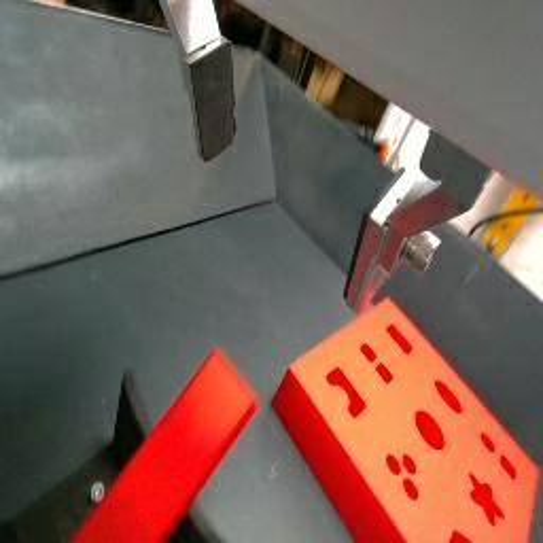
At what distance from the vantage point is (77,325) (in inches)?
12.56

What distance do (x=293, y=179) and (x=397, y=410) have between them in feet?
1.198

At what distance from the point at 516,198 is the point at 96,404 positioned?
1.882 feet

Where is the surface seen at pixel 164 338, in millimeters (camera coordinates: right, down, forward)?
(-107, 53, 351)

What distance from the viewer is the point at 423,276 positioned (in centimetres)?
51.1

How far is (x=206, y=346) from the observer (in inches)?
14.44

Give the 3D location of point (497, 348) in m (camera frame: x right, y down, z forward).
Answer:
(0.330, 0.083, 0.465)

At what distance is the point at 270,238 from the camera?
21.64 inches

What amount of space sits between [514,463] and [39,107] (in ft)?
1.976

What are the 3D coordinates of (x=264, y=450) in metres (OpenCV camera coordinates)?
(-0.001, 0.130, 0.320)

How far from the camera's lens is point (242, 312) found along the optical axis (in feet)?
1.378

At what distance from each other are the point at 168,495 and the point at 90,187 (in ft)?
0.951

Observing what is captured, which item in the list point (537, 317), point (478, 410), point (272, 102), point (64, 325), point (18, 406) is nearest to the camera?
point (18, 406)

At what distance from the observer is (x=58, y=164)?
354 millimetres

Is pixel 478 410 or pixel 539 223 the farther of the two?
pixel 539 223

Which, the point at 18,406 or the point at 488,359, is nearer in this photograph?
the point at 18,406

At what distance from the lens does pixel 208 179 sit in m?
0.509

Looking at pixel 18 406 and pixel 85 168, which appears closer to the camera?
pixel 18 406

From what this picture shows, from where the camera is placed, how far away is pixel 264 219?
0.579 meters

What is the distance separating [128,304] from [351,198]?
374 millimetres

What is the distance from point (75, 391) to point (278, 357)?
215 mm

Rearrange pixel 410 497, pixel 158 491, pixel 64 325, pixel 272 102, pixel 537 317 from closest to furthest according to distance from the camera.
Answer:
pixel 158 491
pixel 410 497
pixel 64 325
pixel 537 317
pixel 272 102

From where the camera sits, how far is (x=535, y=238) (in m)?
0.473
